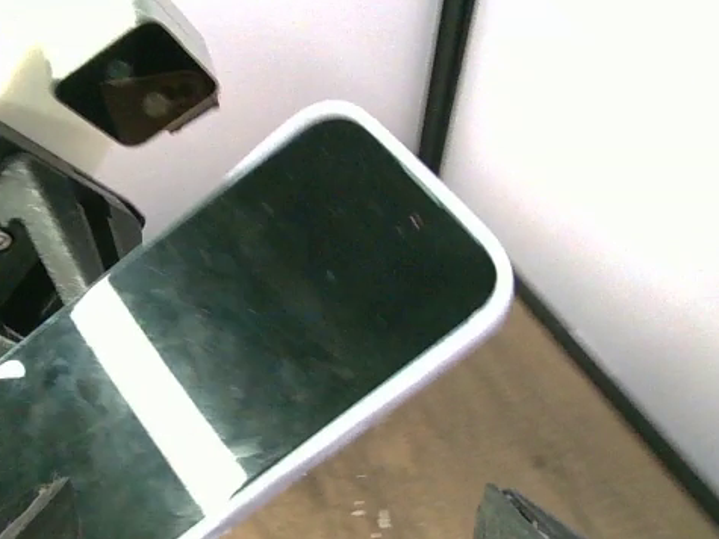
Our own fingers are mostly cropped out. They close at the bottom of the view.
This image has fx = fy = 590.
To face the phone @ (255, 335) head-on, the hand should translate 0.008 metres to the left and 0.005 metres up.
